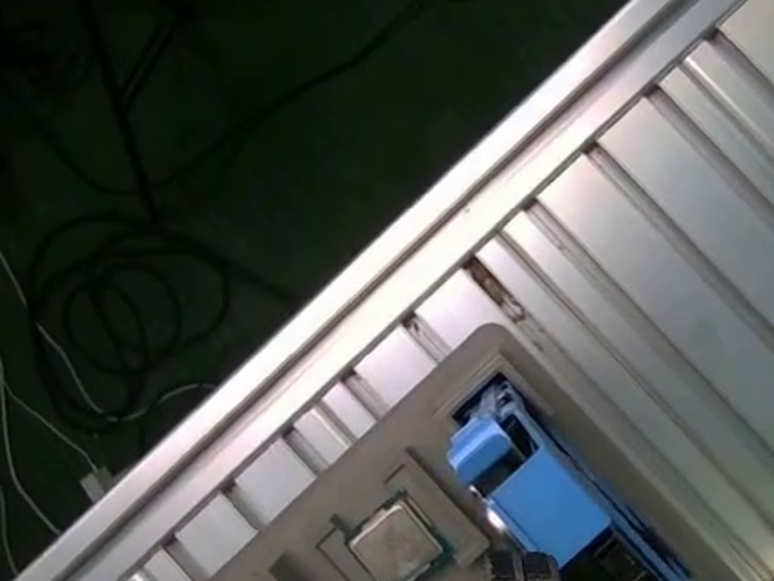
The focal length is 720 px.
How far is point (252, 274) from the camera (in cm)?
120.5
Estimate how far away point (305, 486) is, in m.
0.345
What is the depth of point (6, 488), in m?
1.230
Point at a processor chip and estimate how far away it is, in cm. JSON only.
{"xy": [397, 547], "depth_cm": 32.5}
